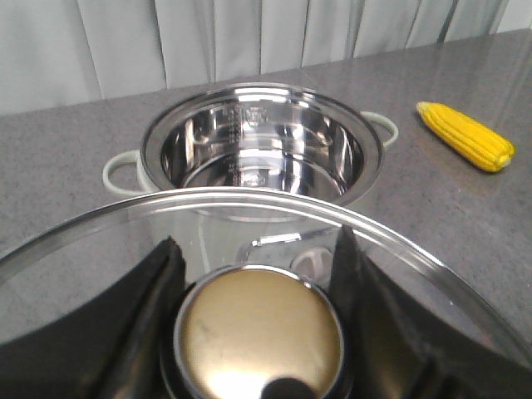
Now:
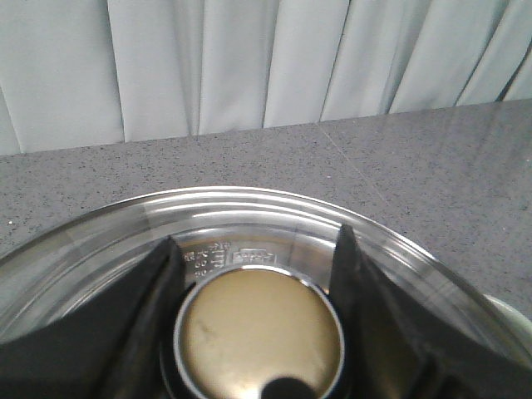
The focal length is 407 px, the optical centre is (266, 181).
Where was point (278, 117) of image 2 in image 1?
[270, 64]
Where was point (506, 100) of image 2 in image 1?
[447, 40]
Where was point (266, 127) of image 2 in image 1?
[263, 73]
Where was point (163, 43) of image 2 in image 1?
[189, 15]
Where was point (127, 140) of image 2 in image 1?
[169, 88]
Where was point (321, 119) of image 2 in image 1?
[302, 65]
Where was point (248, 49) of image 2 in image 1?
[244, 15]
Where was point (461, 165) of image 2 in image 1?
[402, 85]
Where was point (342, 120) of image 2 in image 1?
[317, 63]
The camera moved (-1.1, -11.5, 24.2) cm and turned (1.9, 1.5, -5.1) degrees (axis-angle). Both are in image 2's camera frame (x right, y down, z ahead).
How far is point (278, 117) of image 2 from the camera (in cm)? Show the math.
In image 1: (270, 64)
Lens distortion: small
With the camera's turn undone = (270, 64) rotated by (-1.9, -1.5, 5.1) degrees = (269, 79)
Shift in y = 79 - 117 = -38 px
Pixels from centre = 79 - 181 = -102 px
Depth = (focal length * move down - pixels from centre * move ahead) / shift = (407 * (-11.5) - (-102) * 24.2) / (-38) = (-4680.5 - (-2468.4)) / (-38) = -2212.1 / (-38) = 58.2 cm
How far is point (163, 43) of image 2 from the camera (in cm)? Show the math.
In image 1: (189, 15)
Lens distortion: small
With the camera's turn undone = (189, 15) rotated by (-1.9, -1.5, 5.1) degrees = (193, 23)
Shift in x = 193 - 163 = 30 px
Pixels from centre = 193 - 266 = -73 px
Depth = (focal length * move right - pixels from centre * move ahead) / shift = (407 * (-1.1) - (-73) * 24.2) / 30 = (-447.7 - (-1766.6)) / 30 = 1318.9 / 30 = 44.0 cm
